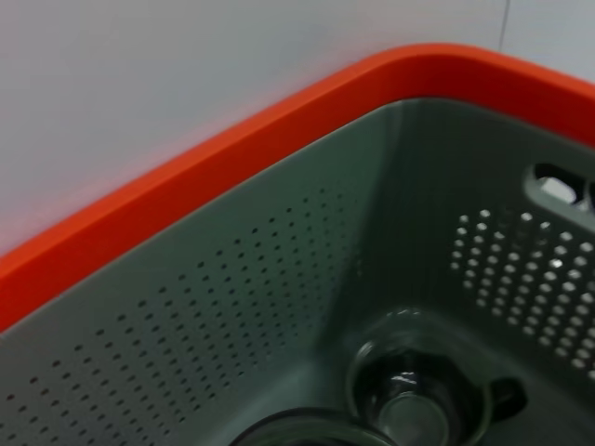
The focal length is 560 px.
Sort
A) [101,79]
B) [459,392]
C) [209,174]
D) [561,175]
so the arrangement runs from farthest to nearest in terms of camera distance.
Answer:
[459,392], [561,175], [209,174], [101,79]

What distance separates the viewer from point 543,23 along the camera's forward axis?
0.378 meters

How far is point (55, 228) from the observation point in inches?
7.86

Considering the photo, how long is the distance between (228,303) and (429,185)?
4.91 inches

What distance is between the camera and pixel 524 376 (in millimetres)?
343

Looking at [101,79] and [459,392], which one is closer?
[101,79]

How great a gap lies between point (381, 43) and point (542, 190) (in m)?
0.105

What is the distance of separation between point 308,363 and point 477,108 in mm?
190

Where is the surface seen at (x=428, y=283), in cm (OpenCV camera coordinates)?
(8.6, 3.6, 35.7)

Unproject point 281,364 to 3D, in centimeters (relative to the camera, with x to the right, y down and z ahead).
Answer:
(-0.6, 8.5, 35.0)

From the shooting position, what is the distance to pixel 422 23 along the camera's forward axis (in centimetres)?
28.0

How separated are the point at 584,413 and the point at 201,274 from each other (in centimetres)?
23.1

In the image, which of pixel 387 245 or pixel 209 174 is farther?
pixel 387 245

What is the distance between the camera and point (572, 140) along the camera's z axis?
242 mm

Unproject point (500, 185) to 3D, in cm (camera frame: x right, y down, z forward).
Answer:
(10.3, -2.0, 28.1)

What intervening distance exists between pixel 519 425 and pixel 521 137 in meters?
0.172

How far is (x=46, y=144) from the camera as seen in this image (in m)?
0.185

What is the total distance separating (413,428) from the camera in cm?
33.2

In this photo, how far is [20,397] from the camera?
0.223 metres

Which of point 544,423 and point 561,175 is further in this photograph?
point 544,423

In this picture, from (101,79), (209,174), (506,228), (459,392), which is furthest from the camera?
(459,392)

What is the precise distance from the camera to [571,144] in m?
0.243

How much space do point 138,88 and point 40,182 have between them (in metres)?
0.046
